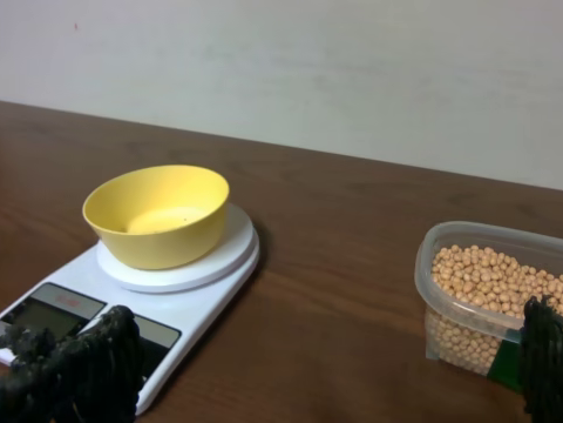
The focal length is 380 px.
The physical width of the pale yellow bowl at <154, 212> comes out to 110 mm.
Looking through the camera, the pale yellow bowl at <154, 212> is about 370 mm away.
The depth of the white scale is 307 mm.
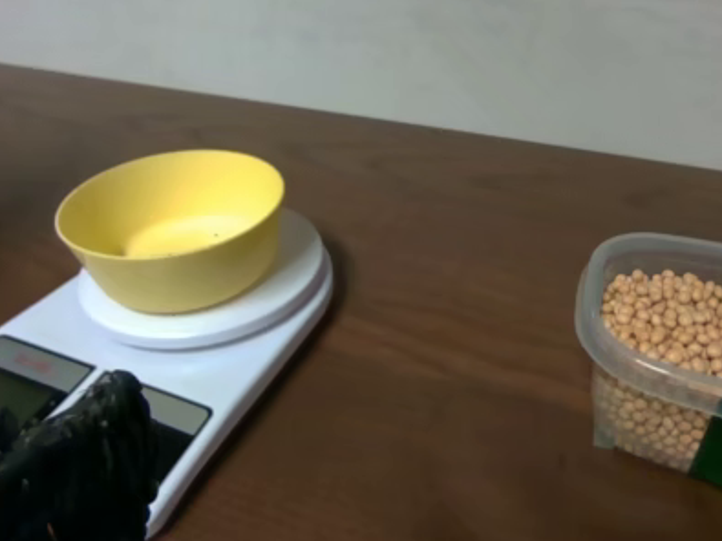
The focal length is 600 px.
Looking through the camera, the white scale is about 307 mm away.
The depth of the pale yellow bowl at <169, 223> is 368 mm.
